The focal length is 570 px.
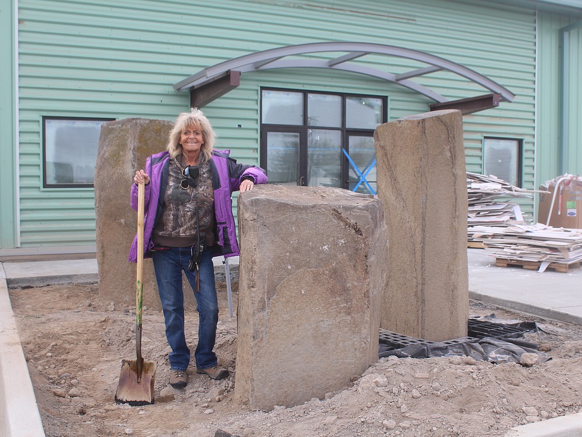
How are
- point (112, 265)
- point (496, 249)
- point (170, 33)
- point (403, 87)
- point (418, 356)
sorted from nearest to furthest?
1. point (418, 356)
2. point (112, 265)
3. point (496, 249)
4. point (170, 33)
5. point (403, 87)

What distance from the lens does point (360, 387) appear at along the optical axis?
10.1ft

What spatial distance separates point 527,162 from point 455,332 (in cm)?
1055

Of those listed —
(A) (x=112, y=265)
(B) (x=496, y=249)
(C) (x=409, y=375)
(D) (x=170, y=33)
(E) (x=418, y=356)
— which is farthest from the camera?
(D) (x=170, y=33)

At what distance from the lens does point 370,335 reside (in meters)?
3.35

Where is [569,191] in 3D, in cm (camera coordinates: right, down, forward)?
(577, -56, 1161)

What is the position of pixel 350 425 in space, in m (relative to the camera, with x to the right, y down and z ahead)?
(0.29, 1.00, 2.75)

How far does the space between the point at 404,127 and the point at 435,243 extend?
3.05 feet

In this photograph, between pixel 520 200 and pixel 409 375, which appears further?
pixel 520 200

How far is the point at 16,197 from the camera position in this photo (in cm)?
949

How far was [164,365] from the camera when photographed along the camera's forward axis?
13.8ft

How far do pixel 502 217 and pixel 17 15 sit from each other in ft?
30.6

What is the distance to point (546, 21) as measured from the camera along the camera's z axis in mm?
13684

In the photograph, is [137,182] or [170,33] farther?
[170,33]

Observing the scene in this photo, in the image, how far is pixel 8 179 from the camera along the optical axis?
941cm

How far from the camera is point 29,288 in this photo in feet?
22.4

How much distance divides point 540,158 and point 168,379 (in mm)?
12287

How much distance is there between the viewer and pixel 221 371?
384 centimetres

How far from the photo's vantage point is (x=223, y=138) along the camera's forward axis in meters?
10.8

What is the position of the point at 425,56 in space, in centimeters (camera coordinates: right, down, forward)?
(247, -298, 1041)

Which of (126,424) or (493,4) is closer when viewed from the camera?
(126,424)

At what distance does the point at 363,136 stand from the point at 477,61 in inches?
138

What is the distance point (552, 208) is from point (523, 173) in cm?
186
